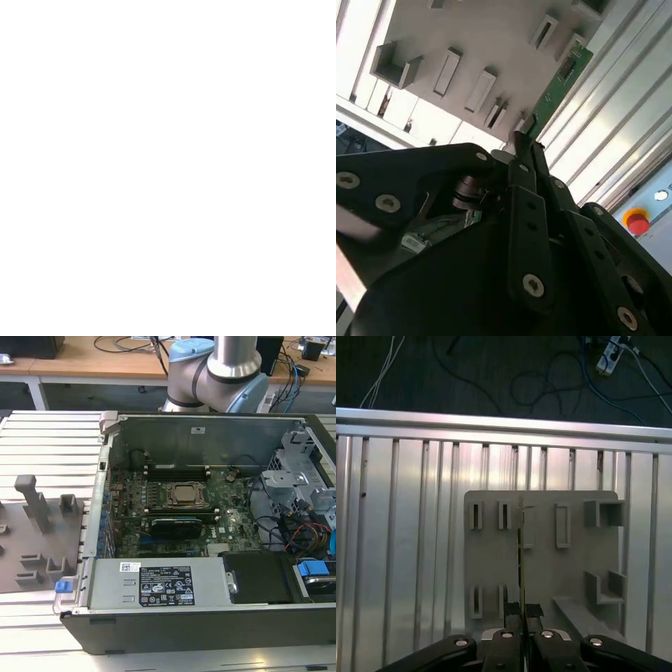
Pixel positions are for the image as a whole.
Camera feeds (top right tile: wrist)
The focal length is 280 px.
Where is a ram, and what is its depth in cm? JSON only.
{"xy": [557, 83], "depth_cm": 16.4}
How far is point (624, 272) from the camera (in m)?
0.103
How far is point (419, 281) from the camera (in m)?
0.062
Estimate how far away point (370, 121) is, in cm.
38.3
